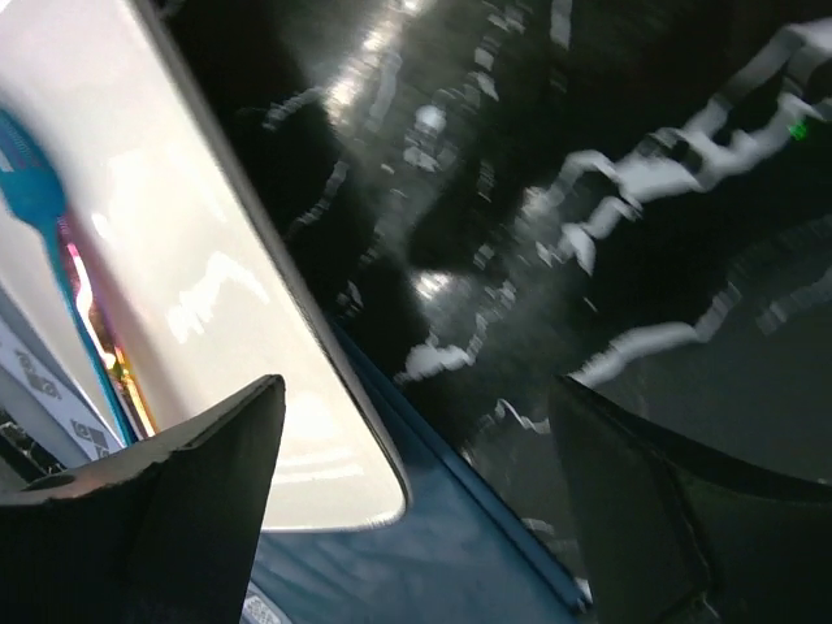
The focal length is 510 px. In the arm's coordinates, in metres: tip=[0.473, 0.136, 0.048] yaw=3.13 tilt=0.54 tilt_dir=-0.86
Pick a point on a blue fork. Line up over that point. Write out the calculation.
Blue fork: at (30, 182)
Spot straight below the gripper: (454, 327)
Offset right in the picture ≈ -0.181 m
Offset up in the picture ≈ 0.040 m
Picture right, in the arm's axes = (cos(yaw), sin(yaw)) = (cos(3.13), sin(3.13)) = (-1.000, 0.012)
Picture up, in the arm's axes = (-sin(yaw), cos(yaw)) = (-0.012, -1.000)
Move = offset right · picture right + offset up · picture up = -0.181 · (-1.000, 0.012) + 0.040 · (-0.012, -1.000) = (0.181, -0.042) m
Target = tip + move = (0.473, 0.136) + (0.181, -0.042) = (0.654, 0.094) m
Distance to move = √(0.181² + (-0.042)²) = 0.186 m
Lined up before the move (within 0.02 m)? 0.186 ≥ 0.02, so no
